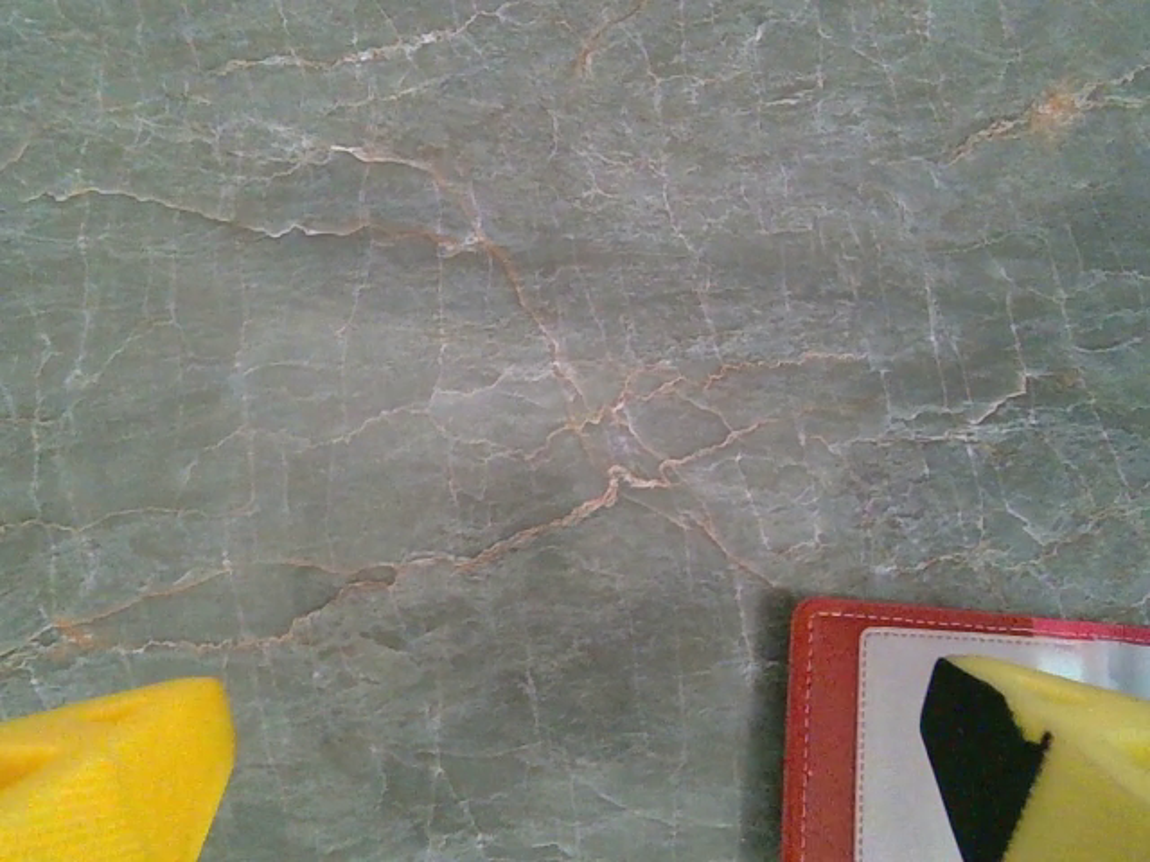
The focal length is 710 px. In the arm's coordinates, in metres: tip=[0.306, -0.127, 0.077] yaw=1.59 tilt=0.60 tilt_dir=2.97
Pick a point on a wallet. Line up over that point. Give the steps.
Wallet: pixel (859, 791)
Where the gripper would land: (541, 627)
Offset right in the picture ≈ 0.071 m
Offset up in the picture ≈ -0.038 m
Picture right, in the arm's axes = (cos(yaw), sin(yaw)) = (cos(1.59), sin(1.59)) = (-0.019, 1.000)
Picture up, in the arm's axes = (-sin(yaw), cos(yaw)) = (-1.000, -0.019)
Move = offset right × picture right + offset up × picture up = 0.071 × (-0.019, 1.000) + (-0.038) × (-1.000, -0.019) = (0.037, 0.072) m
Target = tip + move = (0.306, -0.127) + (0.037, 0.072) = (0.343, -0.055) m
Length of the move = √(0.037² + 0.072²) = 0.081 m
Lined up before the move (within 0.02 m)? 0.081 ≥ 0.02, so no
